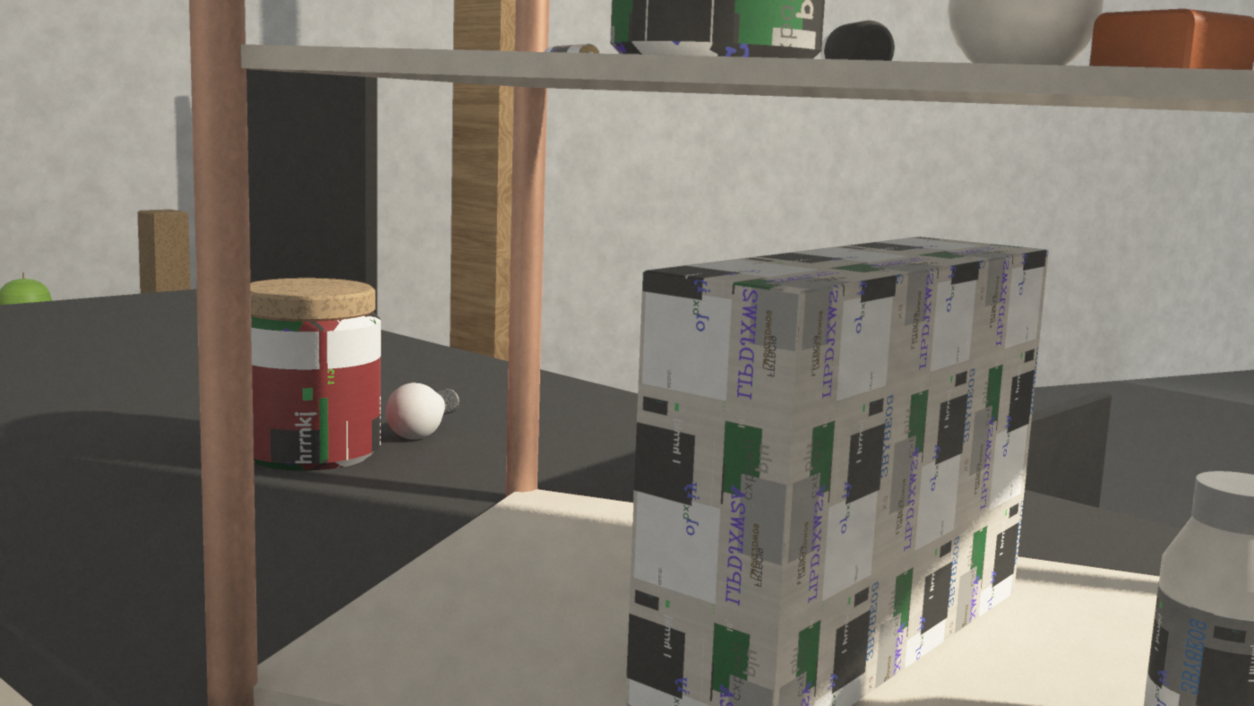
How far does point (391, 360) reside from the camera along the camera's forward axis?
3.558 ft

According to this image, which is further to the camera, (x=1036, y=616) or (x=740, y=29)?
(x=1036, y=616)

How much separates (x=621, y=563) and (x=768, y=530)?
0.661 feet

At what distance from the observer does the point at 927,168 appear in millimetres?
4373

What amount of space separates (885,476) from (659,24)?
17.8 centimetres

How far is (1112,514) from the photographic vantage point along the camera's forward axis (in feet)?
2.409

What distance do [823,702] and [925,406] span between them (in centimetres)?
11.6

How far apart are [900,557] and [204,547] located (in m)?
0.255

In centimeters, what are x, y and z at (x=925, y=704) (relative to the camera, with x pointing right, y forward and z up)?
(11.1, 47.1, -13.0)

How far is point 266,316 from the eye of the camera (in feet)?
2.431

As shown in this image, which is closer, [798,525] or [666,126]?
[798,525]

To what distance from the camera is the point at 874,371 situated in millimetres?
441

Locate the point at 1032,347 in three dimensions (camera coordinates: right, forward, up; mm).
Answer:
(177, 555, 3)

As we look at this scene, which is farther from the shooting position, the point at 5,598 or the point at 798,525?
the point at 5,598

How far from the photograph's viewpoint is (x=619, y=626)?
531 millimetres

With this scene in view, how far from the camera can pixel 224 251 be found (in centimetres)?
42.9

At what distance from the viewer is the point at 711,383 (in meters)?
0.419
